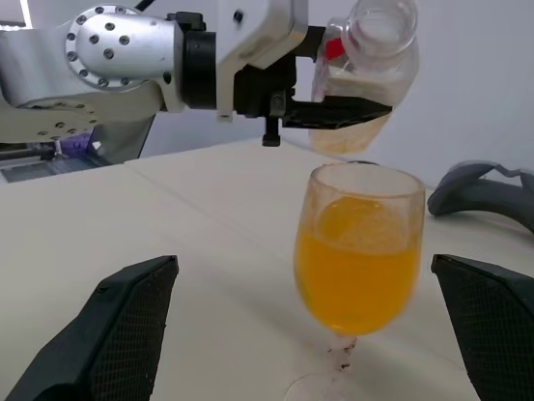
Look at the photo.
After mirroring the image top-to-bottom, which would appear higher, the bottle at pixel column 367, row 55 or the drink? The drink.
Splitting the image down the middle and listing items per half, on which half's list, right or left, does the drink not appear? Left.
